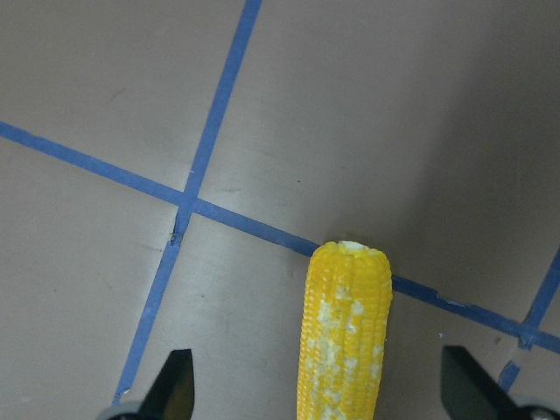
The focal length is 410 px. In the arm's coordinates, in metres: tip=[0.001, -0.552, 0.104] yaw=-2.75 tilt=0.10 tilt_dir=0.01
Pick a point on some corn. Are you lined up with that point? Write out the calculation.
Corn: at (348, 292)
Where the gripper would land: (317, 302)
Error right in the image ≈ 0.017 m
Error up in the image ≈ 0.007 m
Image right, in the arm's axes = (cos(yaw), sin(yaw)) = (cos(-2.75), sin(-2.75)) = (-0.924, -0.382)
Image up, in the arm's axes = (-sin(yaw), cos(yaw)) = (0.382, -0.924)
Move = error right * image right + error up * image up = 0.017 * (-0.924, -0.382) + 0.007 * (0.382, -0.924) = (-0.013, -0.013) m
Target = tip + move = (0.001, -0.552) + (-0.013, -0.013) = (-0.012, -0.565) m
Length of the move = sqrt((-0.013)^2 + (-0.013)^2) = 0.018 m
Lined up (within 0.02 m)? 0.018 < 0.02, so yes
